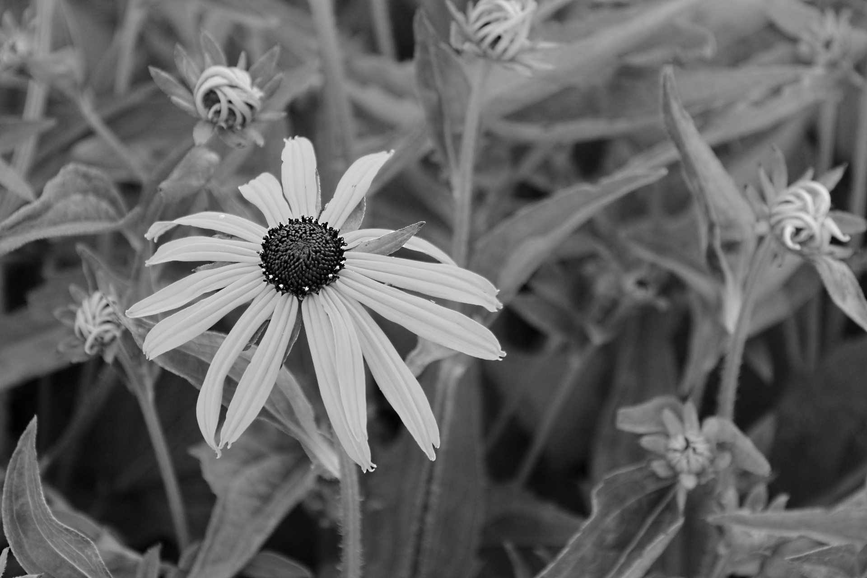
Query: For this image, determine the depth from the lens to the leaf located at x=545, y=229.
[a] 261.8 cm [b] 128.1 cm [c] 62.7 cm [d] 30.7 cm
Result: d
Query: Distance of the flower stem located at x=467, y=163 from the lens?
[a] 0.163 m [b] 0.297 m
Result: b
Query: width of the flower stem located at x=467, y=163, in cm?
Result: 0.4 cm
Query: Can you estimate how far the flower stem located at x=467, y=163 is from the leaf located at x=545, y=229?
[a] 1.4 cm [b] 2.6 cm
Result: b
